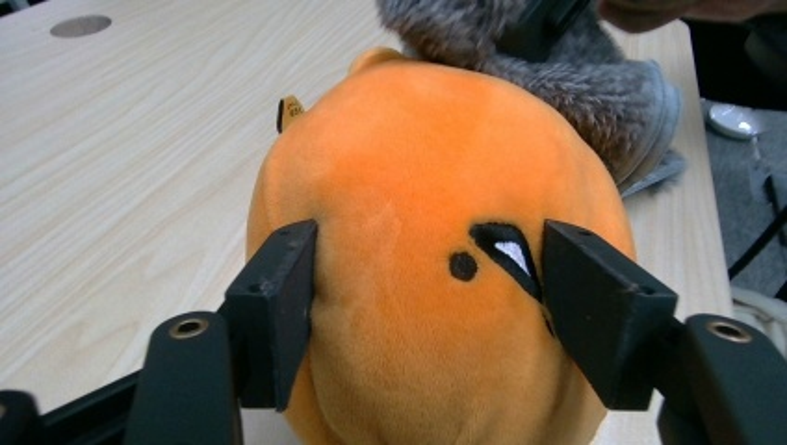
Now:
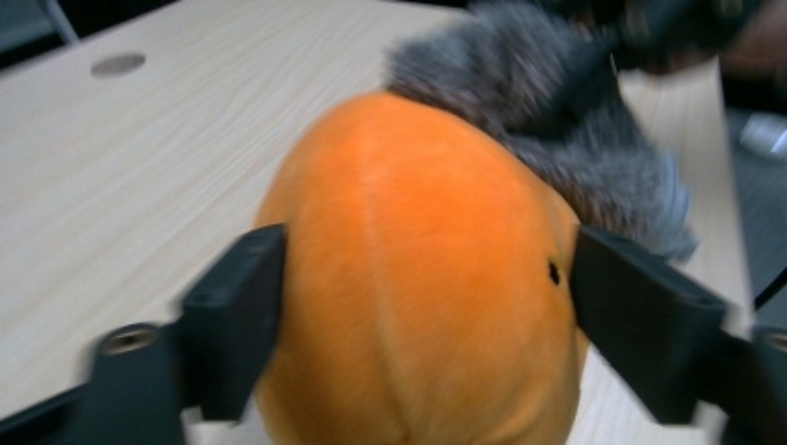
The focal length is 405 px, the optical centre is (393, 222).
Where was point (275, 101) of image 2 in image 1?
[252, 63]
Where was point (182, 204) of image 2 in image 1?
[158, 165]
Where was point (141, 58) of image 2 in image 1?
[107, 20]
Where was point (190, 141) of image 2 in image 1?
[163, 103]
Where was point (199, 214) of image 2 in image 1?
[176, 173]
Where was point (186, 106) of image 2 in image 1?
[158, 68]
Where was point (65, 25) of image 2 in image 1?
out of view
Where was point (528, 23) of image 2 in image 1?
out of view
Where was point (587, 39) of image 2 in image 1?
out of view
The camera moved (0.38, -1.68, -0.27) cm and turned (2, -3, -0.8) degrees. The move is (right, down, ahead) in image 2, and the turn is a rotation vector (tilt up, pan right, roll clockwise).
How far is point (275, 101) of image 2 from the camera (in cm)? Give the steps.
Match in image 1: (252, 63)
Lens distortion: small
Corrected for the turn = (252, 63) rotated by (-2, 3, 0.8) degrees = (279, 80)
Parallax in y = 80 − 101 = -21 px
Pixels from centre = 80 − 222 = -142 px
Depth = (focal length × move down − pixels from centre × move ahead) / parallax = (405 × (-1.68) − (-142) × (-0.27)) / (-21) = (-680.4 − 38.34) / (-21) = -718.74 / (-21) = 34.2 cm
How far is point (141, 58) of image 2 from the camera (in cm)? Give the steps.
Match in image 1: (107, 20)
Lens distortion: small
Corrected for the turn = (107, 20) rotated by (-2, 3, 0.8) degrees = (145, 40)
Parallax in y = 40 − 58 = -18 px
Pixels from centre = 40 − 222 = -182 px
Depth = (focal length × move down − pixels from centre × move ahead) / parallax = (405 × (-1.68) − (-182) × (-0.27)) / (-18) = (-680.4 − 49.14) / (-18) = -729.54 / (-18) = 40.5 cm
